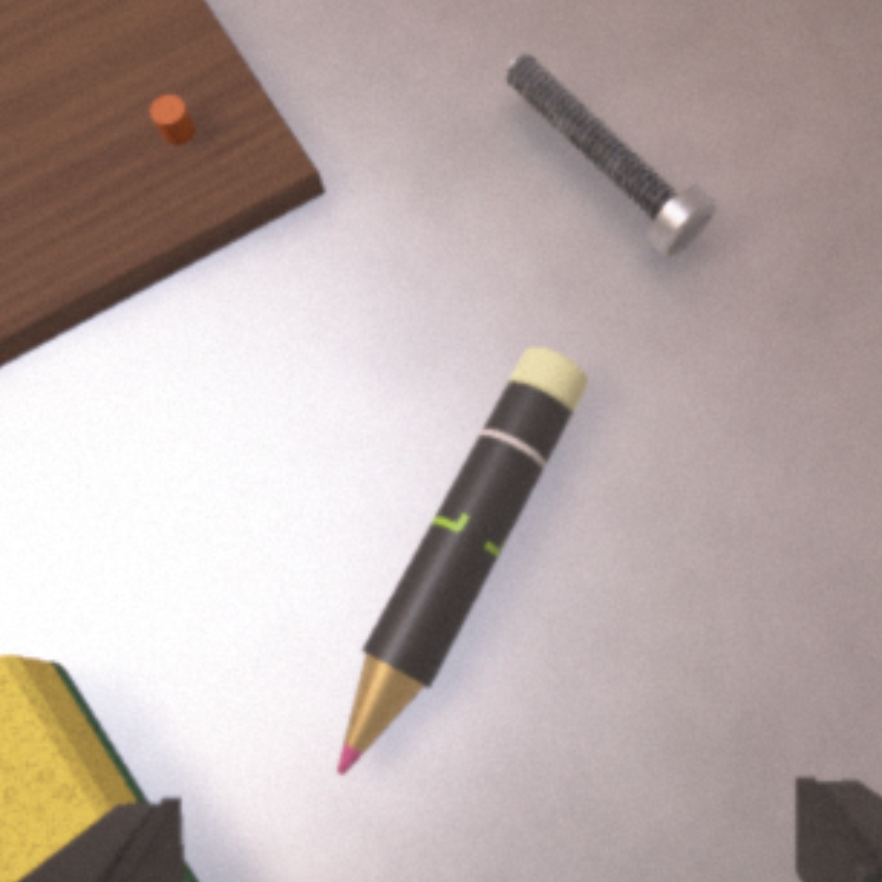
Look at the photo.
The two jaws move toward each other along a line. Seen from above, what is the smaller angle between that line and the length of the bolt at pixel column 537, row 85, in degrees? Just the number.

50

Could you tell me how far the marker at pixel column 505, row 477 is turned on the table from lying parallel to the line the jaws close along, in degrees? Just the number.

61

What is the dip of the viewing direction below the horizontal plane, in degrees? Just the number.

73

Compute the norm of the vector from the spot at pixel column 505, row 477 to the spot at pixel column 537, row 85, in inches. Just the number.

4

